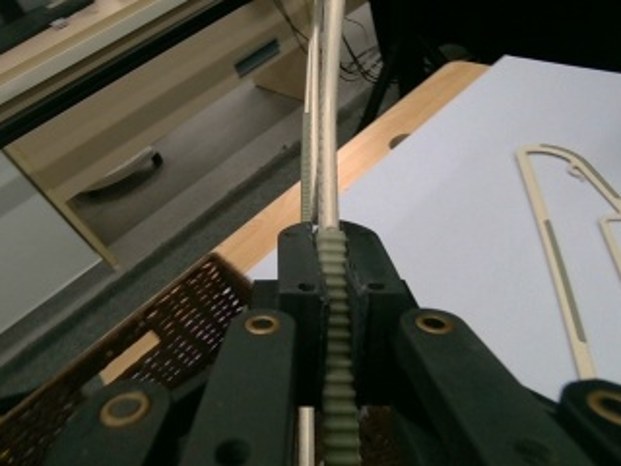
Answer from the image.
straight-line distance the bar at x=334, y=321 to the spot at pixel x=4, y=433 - 0.384 meters.
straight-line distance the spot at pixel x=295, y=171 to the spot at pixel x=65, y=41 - 0.872 meters.
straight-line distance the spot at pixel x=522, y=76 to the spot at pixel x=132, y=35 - 1.058 meters.
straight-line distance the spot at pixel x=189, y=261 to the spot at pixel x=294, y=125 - 0.797 meters.
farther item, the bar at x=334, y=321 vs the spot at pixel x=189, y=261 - The spot at pixel x=189, y=261.
